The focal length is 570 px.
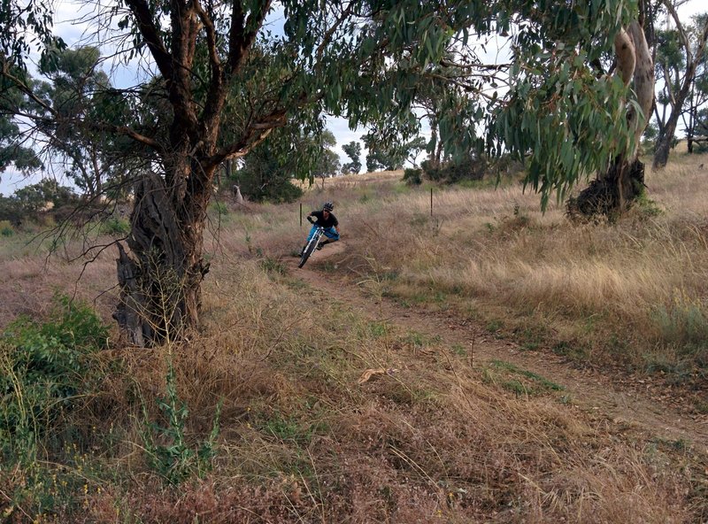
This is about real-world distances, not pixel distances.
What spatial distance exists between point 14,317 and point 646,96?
1114 cm

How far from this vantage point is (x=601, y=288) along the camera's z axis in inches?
258

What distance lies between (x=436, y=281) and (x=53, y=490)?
643 centimetres

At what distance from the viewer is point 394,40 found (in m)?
4.46

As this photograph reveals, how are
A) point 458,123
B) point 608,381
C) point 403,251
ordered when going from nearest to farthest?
point 458,123 → point 608,381 → point 403,251

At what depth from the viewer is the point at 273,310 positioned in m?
5.99

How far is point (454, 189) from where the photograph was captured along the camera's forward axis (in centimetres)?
2347

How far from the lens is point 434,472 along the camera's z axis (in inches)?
134

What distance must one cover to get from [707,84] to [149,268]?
37.0 metres

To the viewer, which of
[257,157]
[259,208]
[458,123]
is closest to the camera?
[458,123]

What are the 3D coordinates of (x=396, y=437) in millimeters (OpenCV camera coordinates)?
(274, 1123, 3674)

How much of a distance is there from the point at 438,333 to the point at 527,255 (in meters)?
3.12

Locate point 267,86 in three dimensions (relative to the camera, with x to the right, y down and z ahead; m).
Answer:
(-1.01, -2.06, 6.75)

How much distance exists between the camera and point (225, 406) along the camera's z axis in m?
4.39

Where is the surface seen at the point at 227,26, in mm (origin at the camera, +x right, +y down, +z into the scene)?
(-1465, -2739, 6676)

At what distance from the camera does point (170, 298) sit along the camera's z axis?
5250mm

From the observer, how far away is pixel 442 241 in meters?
11.4

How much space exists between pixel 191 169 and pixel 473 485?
12.2 ft

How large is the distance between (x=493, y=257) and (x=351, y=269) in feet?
8.60

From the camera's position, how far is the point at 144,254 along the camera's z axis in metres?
5.21

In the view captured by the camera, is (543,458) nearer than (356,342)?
Yes

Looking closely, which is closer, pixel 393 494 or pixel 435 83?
pixel 393 494
